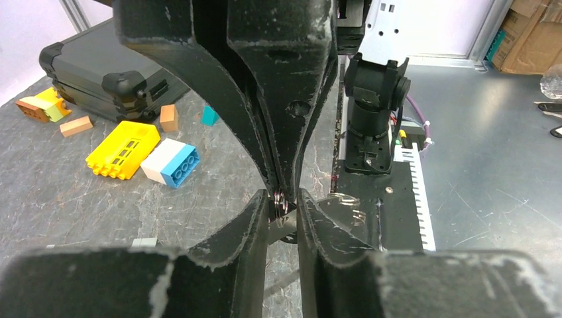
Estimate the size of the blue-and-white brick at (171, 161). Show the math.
True size ≈ 7.3 cm
Edge pixels: (155, 180), (187, 144)
Size in the image = √((187 − 155)² + (180 − 144)²) = 48 px
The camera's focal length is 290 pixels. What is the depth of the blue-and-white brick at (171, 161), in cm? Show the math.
Distance from the camera = focal length × true size ÷ size in the image = 290 × 7.3 ÷ 48 = 44.1 cm
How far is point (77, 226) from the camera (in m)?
0.395
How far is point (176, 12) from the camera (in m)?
0.061
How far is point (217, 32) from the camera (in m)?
0.071
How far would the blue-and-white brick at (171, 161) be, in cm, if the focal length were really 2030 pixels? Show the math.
Distance from the camera = focal length × true size ÷ size in the image = 2030 × 7.3 ÷ 48 = 308.7 cm
